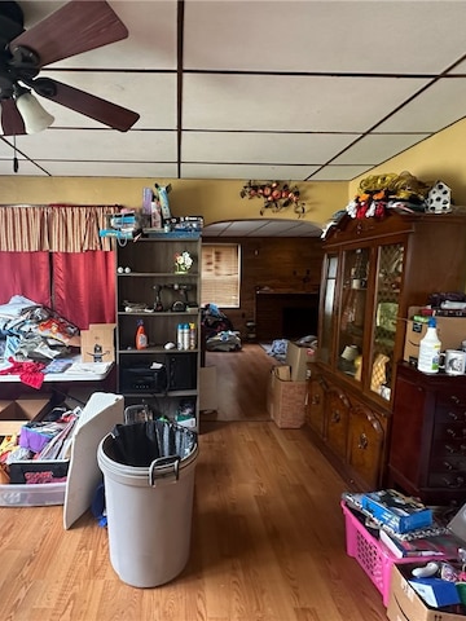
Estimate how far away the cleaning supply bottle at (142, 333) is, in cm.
294.3
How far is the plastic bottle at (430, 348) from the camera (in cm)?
168.2
